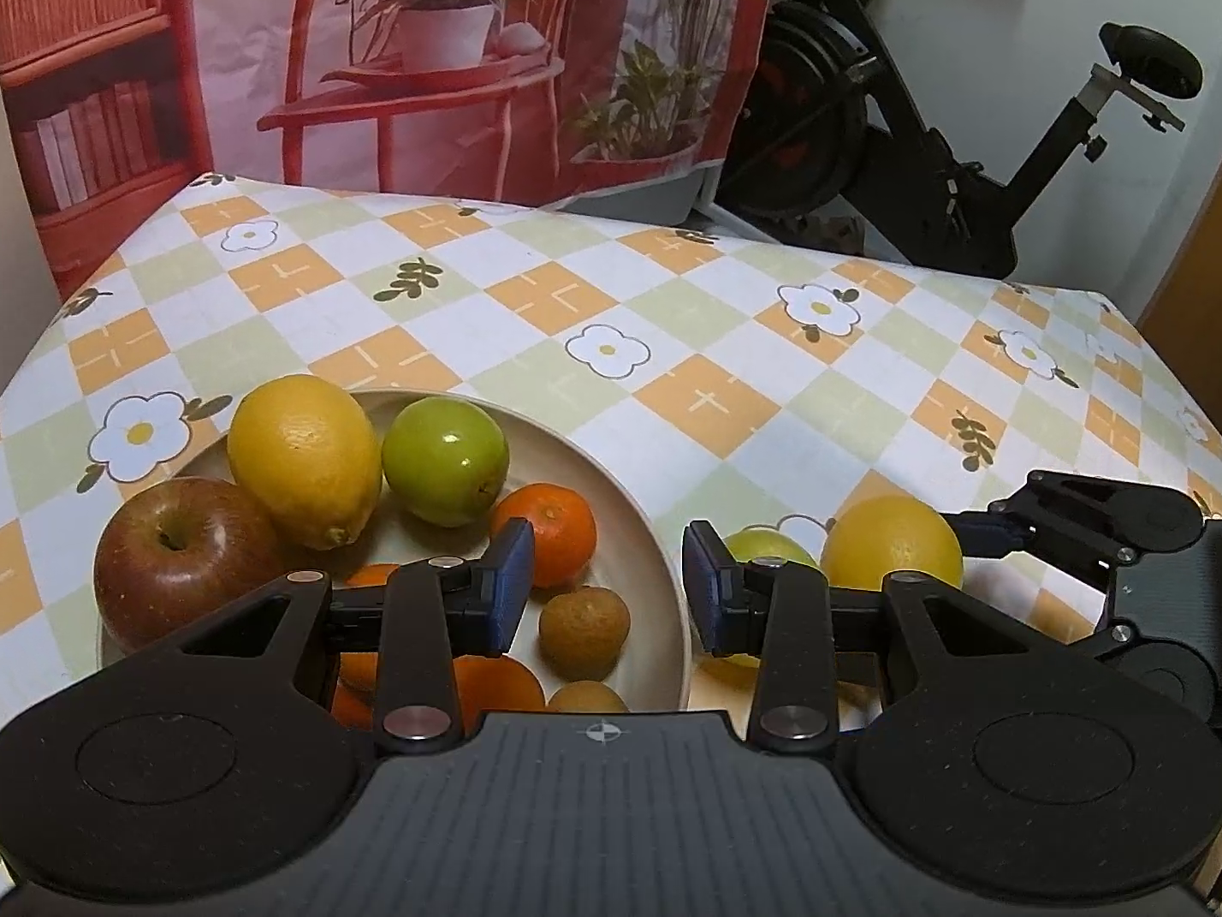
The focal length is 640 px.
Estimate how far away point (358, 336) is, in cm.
31.0
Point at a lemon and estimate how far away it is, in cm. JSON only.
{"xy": [301, 443], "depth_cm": 19.0}
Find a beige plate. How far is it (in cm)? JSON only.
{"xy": [629, 562], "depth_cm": 22.2}
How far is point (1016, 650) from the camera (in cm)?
6.6
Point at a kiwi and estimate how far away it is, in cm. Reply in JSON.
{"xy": [582, 628], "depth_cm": 18.8}
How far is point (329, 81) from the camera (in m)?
0.63
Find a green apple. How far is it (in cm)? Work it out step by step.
Location: (444, 455)
Edge pixels: (386, 431), (501, 488)
Span in the image = √((501 - 386)² + (488 - 431)²) = 128 px
Real span ≈ 4.5 cm
Depth = focal length · real span / span in the image = 640 · 4.5 / 128 = 22.5 cm
